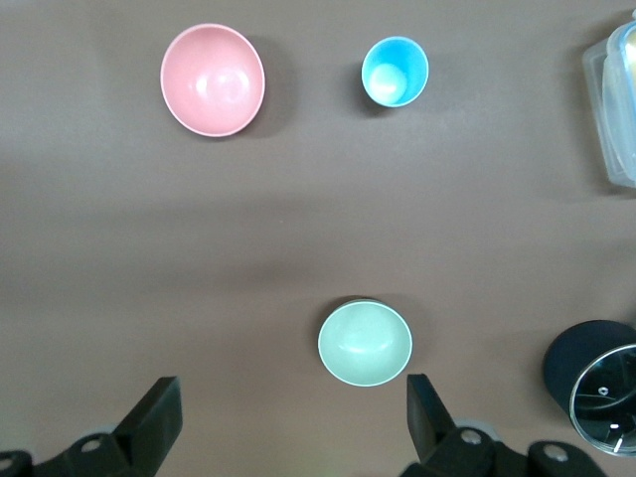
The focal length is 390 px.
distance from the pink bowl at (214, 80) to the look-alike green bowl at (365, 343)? 44.7 cm
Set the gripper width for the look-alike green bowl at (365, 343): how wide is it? 13.4 cm
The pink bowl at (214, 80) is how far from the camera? 52.7 cm
